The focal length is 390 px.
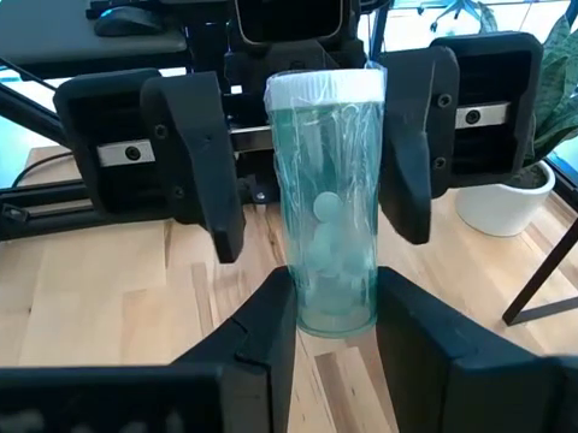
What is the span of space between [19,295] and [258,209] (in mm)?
274

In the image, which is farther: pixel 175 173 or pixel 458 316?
pixel 175 173

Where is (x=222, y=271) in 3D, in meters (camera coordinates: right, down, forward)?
(-0.074, 0.061, 0.435)

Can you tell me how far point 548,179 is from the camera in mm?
448

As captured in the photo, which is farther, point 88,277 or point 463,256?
point 463,256

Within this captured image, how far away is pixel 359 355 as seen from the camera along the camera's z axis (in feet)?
1.21

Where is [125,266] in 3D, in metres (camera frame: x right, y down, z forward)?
(-0.181, 0.056, 0.437)

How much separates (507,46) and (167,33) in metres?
0.72

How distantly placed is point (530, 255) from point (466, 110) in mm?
399

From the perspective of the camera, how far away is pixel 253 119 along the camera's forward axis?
0.491ft

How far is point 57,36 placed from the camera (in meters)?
0.71

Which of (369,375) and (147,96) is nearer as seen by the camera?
(147,96)

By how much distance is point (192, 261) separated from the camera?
444mm

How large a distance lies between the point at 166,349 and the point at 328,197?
12.92 inches

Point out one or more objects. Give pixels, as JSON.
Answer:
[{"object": "clear-green medicine bottle", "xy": [325, 206]}]

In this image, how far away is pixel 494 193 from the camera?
0.44 metres

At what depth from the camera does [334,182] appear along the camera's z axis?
9.5cm

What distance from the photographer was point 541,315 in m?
0.40
